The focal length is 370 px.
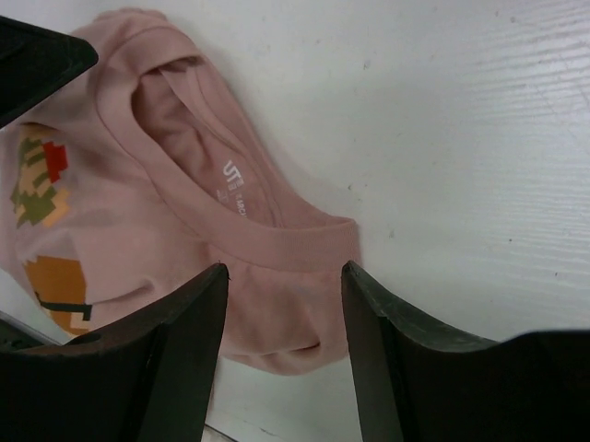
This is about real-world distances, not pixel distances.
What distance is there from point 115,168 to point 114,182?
0.041 ft

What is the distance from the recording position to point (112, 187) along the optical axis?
0.745 feet

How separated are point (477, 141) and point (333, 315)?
0.110 m

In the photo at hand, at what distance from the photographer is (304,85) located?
21.0 centimetres

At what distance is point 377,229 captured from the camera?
0.613ft

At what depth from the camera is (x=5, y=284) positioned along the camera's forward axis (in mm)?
470

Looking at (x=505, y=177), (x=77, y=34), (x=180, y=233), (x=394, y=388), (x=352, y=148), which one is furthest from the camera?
(x=77, y=34)

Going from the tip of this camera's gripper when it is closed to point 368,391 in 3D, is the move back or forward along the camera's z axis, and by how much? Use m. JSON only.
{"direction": "back", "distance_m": 0.049}

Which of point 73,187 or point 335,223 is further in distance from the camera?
point 73,187

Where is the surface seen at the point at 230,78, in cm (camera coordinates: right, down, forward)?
(-4.5, -9.7, 24.2)

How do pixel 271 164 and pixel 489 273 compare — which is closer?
pixel 489 273

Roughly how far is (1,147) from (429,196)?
1.018 feet

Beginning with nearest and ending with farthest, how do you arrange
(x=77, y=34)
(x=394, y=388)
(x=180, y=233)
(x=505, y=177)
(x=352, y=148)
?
(x=394, y=388), (x=505, y=177), (x=352, y=148), (x=180, y=233), (x=77, y=34)

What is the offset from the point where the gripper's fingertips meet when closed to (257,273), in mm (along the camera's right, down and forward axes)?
(-18, 10, 63)

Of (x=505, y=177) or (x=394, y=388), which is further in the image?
(x=505, y=177)

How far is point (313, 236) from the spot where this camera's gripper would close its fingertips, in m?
0.054

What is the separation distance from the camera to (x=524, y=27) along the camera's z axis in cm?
14.9

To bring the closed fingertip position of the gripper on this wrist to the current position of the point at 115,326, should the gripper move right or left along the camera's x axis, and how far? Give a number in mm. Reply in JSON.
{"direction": "left", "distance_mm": 38}

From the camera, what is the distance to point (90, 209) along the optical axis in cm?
22.5

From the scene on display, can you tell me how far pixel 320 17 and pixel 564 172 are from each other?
0.146 meters

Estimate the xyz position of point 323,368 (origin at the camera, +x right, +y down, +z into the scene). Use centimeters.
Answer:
(1.5, 8.2, 20.4)

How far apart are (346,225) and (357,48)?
0.307 feet

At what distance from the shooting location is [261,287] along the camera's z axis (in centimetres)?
20.9

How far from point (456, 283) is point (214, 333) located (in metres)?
0.110

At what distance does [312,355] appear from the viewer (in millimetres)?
195

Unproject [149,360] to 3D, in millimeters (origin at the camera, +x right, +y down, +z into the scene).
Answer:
(-30, 28, 74)

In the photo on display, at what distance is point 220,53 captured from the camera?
24.6 cm
